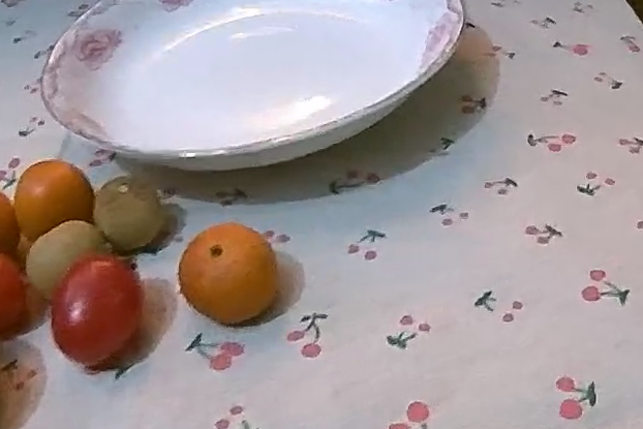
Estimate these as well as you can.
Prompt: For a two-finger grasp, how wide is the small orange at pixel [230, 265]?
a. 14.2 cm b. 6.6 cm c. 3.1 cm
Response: c

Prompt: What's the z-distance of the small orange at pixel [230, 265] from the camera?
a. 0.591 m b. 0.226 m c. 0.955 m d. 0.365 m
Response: b

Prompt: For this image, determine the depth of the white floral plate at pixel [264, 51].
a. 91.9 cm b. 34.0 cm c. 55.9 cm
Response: b

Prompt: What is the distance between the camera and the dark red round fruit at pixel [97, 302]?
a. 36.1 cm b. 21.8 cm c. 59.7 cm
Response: b

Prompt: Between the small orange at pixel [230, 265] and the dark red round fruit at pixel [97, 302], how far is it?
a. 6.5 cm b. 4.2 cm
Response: b

